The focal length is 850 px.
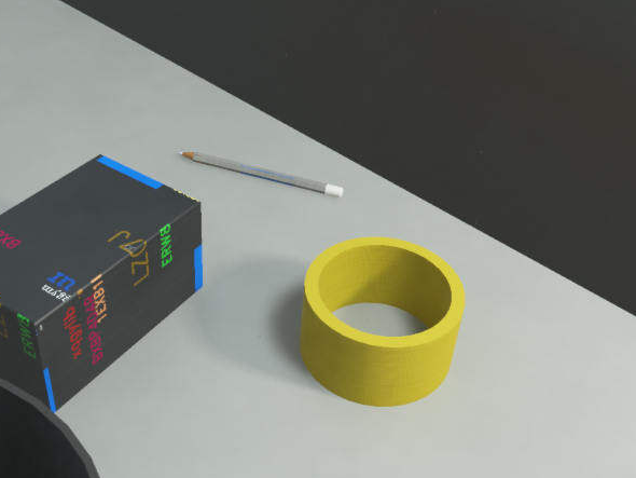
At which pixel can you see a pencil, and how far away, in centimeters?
(264, 174), 63.2 centimeters

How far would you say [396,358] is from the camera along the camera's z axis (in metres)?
0.453

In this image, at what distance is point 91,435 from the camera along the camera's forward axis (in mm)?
450

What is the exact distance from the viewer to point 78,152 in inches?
25.47

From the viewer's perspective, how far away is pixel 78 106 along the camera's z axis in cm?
69.7

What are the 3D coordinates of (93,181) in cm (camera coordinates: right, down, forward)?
(-13.2, -3.4, 50.6)

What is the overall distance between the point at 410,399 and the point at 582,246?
0.414 meters

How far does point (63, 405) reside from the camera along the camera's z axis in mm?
462

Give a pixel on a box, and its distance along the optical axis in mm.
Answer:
(69, 277), 441 mm

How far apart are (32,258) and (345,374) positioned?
17.7 centimetres

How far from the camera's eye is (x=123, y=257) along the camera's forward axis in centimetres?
45.6

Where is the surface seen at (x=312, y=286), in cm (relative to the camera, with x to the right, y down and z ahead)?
(-0.3, 2.7, 47.9)

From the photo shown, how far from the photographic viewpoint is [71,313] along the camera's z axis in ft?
1.431

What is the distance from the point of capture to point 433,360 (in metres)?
0.466

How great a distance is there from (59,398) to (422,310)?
0.711ft
